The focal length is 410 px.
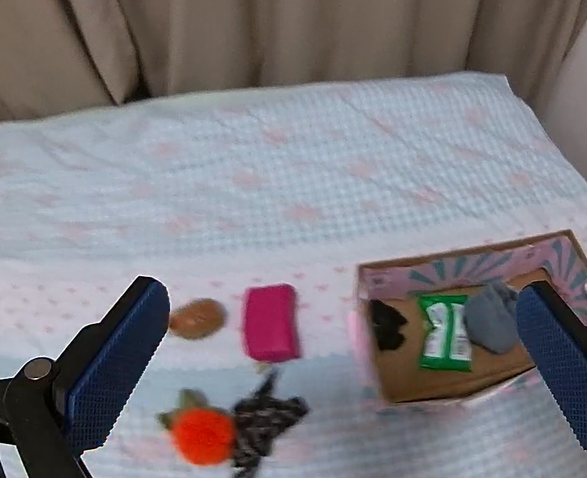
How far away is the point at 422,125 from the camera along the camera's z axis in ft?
2.51

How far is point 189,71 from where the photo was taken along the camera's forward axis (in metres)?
0.81

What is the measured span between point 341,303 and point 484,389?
0.25 metres

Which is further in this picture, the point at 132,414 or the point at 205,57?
the point at 205,57

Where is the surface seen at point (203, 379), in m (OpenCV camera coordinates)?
(-0.130, 0.200, 0.551)

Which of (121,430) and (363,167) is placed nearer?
(121,430)

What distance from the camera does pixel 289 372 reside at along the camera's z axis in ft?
1.83

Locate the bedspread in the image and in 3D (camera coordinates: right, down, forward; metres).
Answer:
(277, 184), at (-0.029, -0.098, 0.735)

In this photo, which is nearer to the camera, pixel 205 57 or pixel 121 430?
pixel 121 430

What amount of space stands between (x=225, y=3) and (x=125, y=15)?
228 millimetres

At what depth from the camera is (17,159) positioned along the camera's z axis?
0.80 m

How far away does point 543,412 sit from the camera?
48.9 centimetres

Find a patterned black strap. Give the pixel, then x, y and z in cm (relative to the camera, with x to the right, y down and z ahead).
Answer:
[264, 425], at (-4.2, 24.0, 48.9)

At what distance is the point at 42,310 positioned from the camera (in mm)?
600

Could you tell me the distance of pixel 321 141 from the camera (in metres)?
0.76

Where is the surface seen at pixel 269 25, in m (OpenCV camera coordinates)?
(-0.061, -0.453, 0.799)

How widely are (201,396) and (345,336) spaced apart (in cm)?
22.2

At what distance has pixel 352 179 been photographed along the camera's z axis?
72.7cm

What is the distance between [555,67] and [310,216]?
715 millimetres
